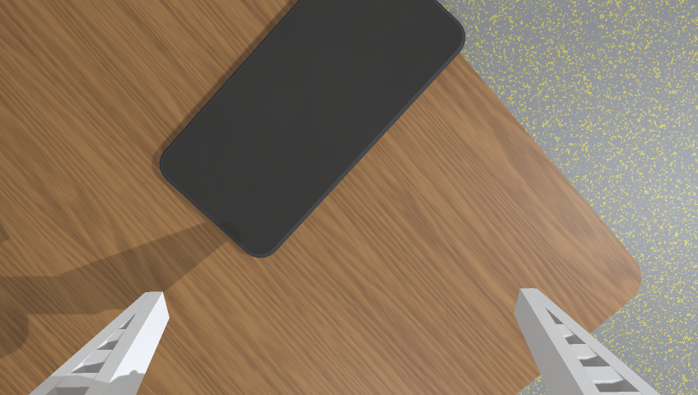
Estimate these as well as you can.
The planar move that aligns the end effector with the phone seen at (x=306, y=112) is 18 millimetres to the left and 13 millimetres up.
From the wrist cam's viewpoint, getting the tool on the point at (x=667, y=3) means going up.
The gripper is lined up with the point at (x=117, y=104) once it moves 118 millimetres to the left and 14 millimetres up.
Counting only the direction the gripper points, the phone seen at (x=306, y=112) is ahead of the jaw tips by 126 millimetres.
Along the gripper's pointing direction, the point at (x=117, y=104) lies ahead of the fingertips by 138 millimetres.
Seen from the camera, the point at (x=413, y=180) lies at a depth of 232 millimetres.
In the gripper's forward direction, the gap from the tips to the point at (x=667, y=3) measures 152 millimetres.
